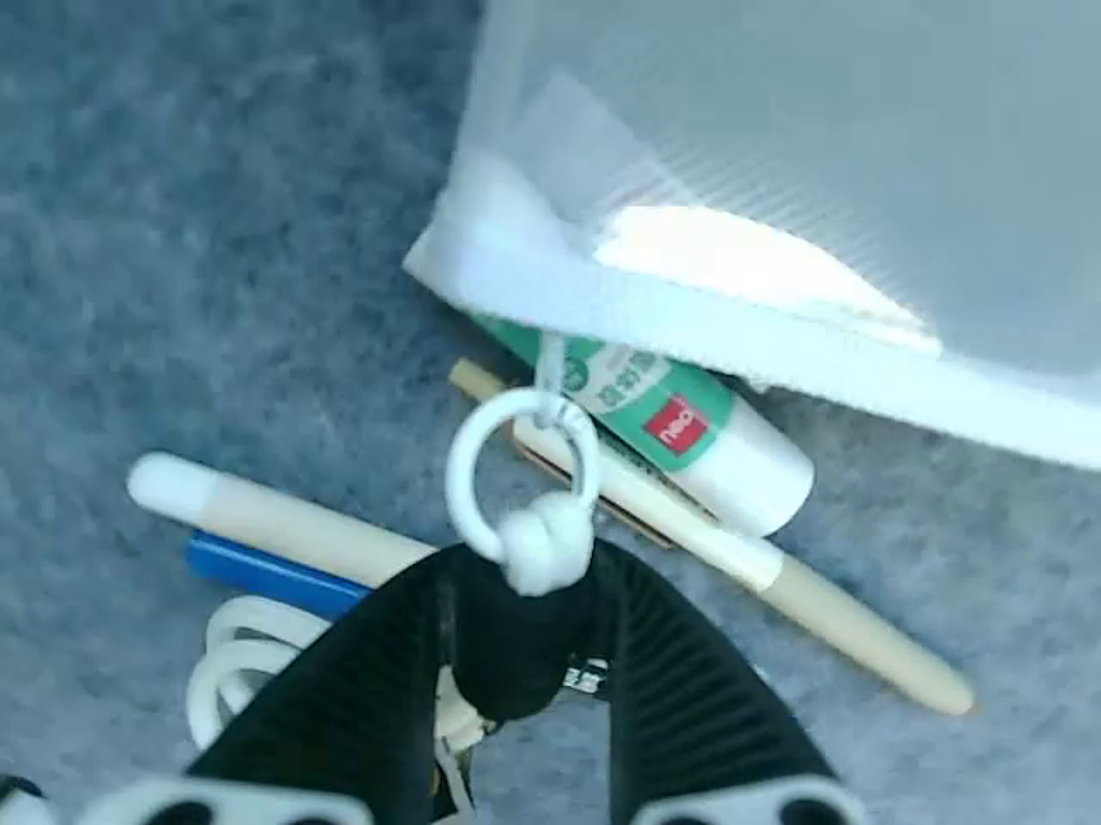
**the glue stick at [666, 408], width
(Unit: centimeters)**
1.9 cm.

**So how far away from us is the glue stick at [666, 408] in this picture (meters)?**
0.133 m.

